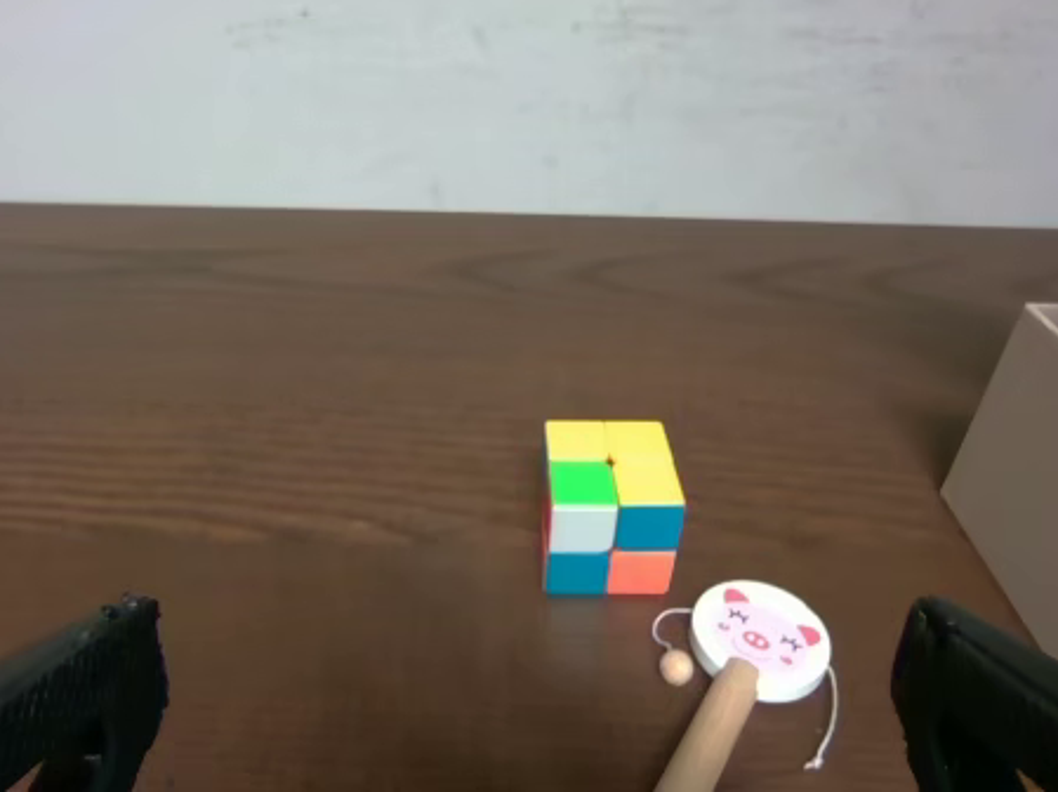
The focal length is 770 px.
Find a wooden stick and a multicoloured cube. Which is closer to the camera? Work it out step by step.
Wooden stick: pixel (710, 736), depth: about 24.5 cm
Multicoloured cube: pixel (616, 510), depth: about 27.9 cm
Depths: 24.5 < 27.9
Answer: wooden stick
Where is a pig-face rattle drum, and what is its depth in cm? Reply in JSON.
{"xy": [762, 647], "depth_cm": 27.5}
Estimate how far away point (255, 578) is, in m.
0.309
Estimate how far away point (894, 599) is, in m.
0.309
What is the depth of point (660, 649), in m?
0.287
